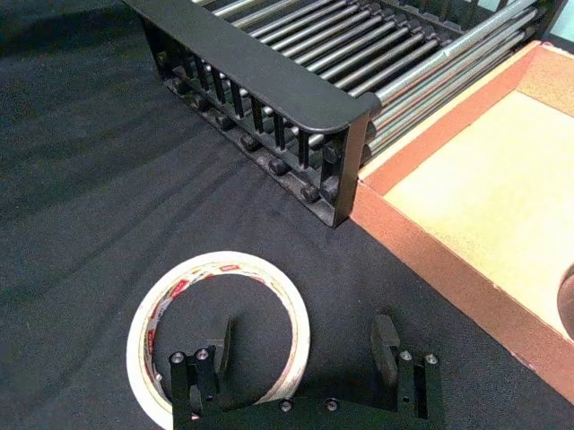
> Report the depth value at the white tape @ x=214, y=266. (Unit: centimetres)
Somewhere near 19.9 cm.
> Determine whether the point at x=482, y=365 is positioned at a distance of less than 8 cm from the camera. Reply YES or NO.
NO
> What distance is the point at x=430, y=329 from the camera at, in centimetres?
Maybe 18.2 cm.
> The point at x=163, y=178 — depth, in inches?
That's 9.9 in.
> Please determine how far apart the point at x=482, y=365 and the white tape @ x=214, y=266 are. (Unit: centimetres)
Estimated: 14.6 cm.
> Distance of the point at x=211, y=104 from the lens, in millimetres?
Depth: 283 mm.
